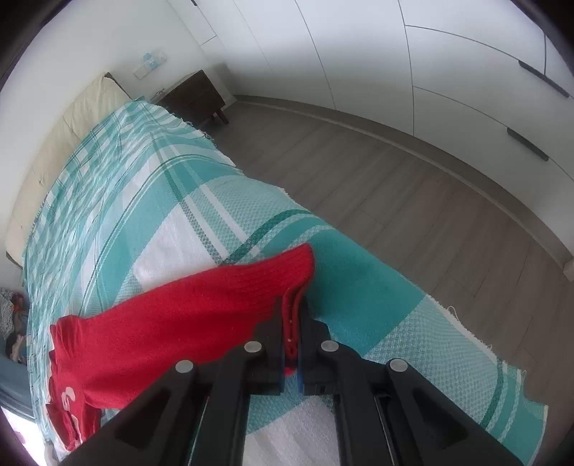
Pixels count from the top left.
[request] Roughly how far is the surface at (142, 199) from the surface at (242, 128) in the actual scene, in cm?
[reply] 124.3 centimeters
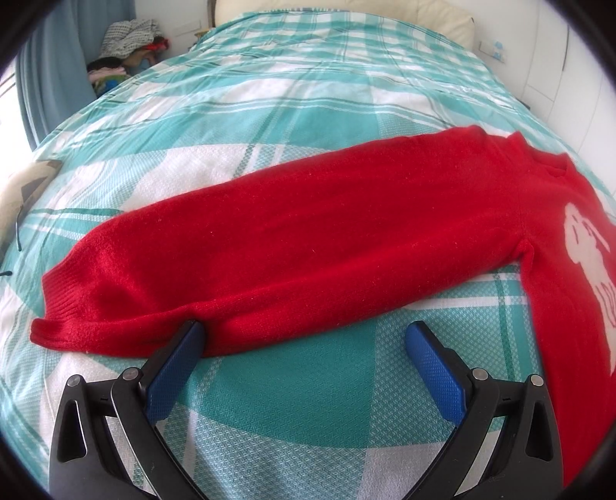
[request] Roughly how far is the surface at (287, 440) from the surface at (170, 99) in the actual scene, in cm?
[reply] 40.8 centimeters
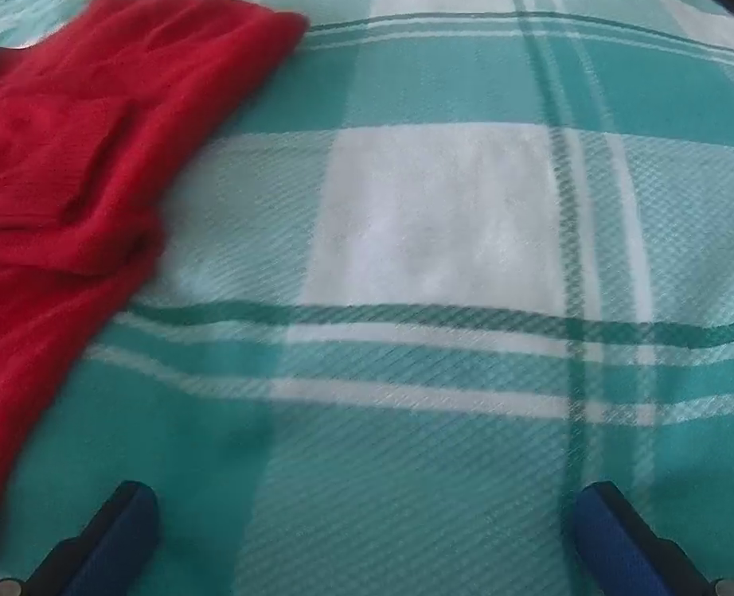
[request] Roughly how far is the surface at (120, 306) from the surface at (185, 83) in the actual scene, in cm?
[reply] 9.9 centimeters
